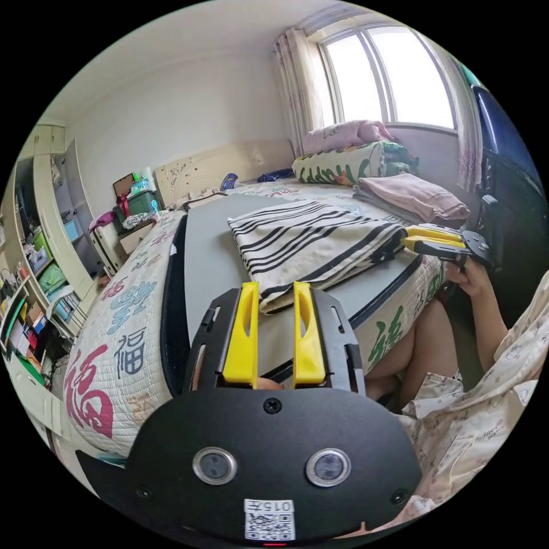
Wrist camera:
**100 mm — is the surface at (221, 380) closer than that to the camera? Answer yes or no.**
yes

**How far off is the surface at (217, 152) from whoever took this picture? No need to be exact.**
approx. 1716 mm

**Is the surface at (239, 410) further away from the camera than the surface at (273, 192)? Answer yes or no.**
no

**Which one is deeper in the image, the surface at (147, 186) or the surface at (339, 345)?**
the surface at (147, 186)

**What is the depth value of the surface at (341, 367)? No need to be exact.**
approx. 63 mm

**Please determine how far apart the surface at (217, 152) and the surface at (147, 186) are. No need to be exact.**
approx. 1040 mm

